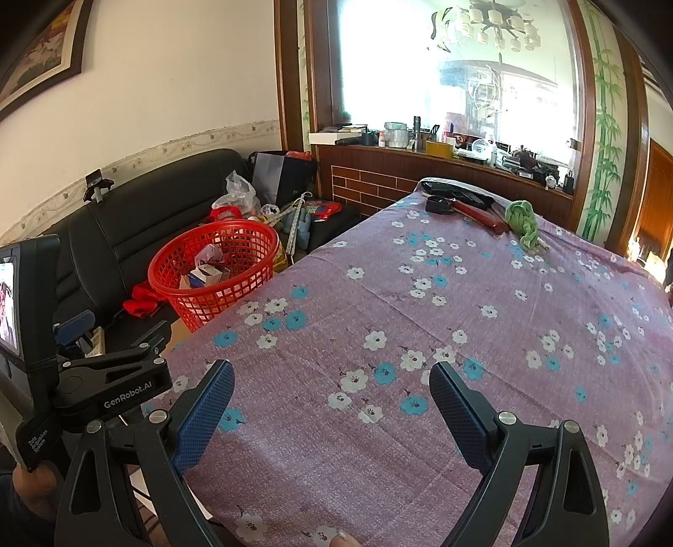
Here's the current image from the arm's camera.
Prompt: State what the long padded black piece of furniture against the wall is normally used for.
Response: It is normally used for sitting on.

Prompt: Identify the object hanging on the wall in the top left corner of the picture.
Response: A framed picture.

Prompt: At what distance from the camera does pixel [201, 124] appear in cm?
Response: 109.9 centimetres

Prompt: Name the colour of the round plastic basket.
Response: The basket is red.

